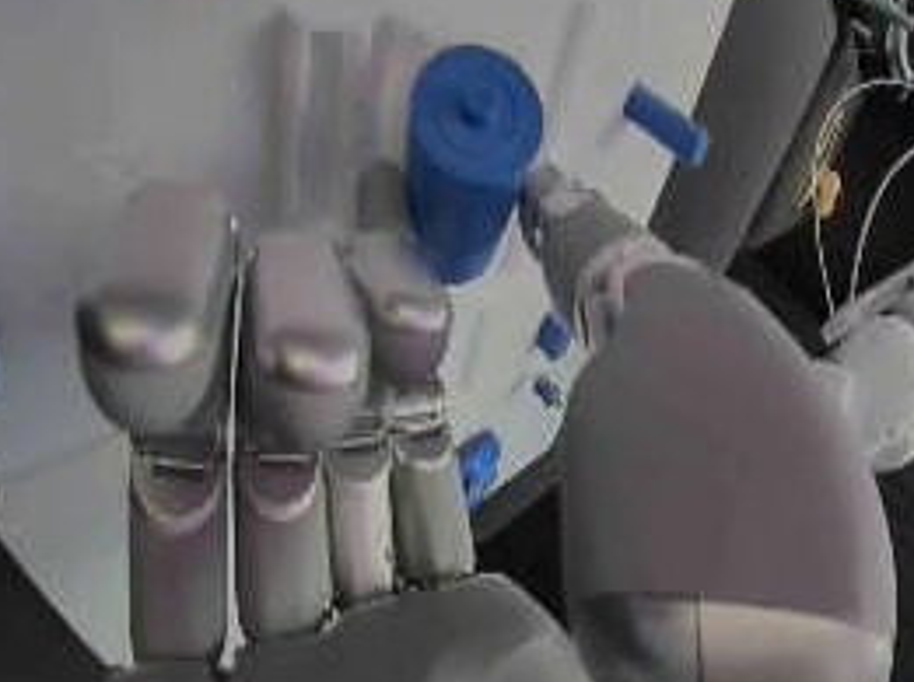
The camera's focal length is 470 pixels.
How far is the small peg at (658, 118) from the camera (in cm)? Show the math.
Physical size ≈ 4.6 cm
Edges: (627, 94), (706, 157)
Size in the image = √((706 − 627)² + (157 − 94)²) = 101 px
Distance from the camera = focal length × physical size / size in the image = 470 × 4.6 / 101 = 21.4 cm
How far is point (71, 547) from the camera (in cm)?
13.3
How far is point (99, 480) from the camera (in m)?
0.132
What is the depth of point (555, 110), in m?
0.190
